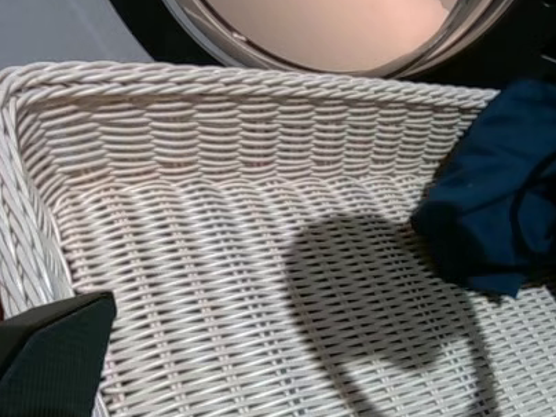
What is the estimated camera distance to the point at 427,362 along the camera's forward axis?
0.288m

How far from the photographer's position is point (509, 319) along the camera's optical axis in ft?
1.082

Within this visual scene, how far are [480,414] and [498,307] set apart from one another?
81 mm

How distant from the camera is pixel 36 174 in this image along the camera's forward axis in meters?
0.243

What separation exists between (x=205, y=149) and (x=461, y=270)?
0.165m

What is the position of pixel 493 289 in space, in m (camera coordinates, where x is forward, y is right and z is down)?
(0.323, 0.131, 0.050)

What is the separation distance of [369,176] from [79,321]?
0.970ft

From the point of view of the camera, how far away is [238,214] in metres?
0.304

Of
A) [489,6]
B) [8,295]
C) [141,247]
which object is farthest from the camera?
[489,6]

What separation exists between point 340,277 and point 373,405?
0.075 meters

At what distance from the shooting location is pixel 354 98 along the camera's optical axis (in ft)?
1.069

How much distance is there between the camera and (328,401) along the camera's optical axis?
9.89 inches

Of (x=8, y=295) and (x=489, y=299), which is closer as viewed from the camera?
(x=8, y=295)

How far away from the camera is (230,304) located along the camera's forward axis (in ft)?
0.868

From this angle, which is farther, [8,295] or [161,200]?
[161,200]

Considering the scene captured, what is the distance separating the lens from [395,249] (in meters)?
0.334

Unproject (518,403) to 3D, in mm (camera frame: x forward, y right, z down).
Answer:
(289, 134, 109)

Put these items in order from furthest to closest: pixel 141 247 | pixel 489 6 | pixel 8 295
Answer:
pixel 489 6
pixel 141 247
pixel 8 295

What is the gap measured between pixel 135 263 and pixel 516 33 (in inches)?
12.78

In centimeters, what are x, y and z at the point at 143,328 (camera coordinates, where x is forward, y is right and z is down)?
(23.9, -6.0, 5.4)

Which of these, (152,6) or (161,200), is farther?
(152,6)

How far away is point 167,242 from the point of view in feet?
0.893

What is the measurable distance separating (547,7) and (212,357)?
33.6 centimetres
